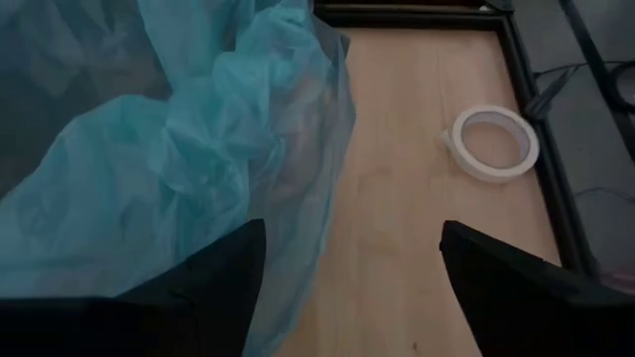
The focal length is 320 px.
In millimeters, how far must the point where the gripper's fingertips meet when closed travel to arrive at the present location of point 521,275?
53

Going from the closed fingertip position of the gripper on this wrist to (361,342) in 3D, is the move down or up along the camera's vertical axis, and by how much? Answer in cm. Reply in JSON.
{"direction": "down", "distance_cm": 13.7}

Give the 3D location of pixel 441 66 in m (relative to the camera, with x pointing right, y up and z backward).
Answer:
(0.172, 0.161, -0.457)

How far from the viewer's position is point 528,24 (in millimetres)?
1585

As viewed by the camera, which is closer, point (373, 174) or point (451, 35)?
point (373, 174)

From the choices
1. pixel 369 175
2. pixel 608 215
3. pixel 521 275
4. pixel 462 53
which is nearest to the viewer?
pixel 521 275

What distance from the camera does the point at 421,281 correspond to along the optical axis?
0.331 m

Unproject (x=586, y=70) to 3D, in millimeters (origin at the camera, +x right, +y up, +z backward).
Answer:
(1210, 496, -1444)

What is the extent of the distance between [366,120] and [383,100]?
4.1cm

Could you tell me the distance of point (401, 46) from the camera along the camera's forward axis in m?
0.475

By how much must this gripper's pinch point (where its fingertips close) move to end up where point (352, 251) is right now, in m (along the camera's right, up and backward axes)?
(0.024, -0.058, -0.236)

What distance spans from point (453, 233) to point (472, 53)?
0.461 meters

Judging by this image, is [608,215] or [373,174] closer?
[373,174]

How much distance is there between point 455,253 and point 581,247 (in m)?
0.333

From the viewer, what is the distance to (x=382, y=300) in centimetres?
32.3

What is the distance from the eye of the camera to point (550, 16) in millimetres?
1606

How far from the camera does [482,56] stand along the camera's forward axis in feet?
1.527

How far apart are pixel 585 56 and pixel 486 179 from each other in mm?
1629

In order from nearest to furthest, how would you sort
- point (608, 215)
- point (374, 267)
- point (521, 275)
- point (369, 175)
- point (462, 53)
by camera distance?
point (521, 275) < point (374, 267) < point (369, 175) < point (462, 53) < point (608, 215)

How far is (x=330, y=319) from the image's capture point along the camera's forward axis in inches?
12.42

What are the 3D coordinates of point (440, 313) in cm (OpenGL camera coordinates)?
(11.9, -13.3, -31.7)

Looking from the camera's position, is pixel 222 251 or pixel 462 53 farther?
pixel 462 53

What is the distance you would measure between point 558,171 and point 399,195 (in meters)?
0.185

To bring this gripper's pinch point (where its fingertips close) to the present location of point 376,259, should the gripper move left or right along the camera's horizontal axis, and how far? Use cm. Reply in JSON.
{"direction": "right", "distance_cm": 4.9}

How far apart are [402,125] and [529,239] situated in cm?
19.4

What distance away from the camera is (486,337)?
80mm

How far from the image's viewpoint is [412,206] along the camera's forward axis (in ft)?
1.201
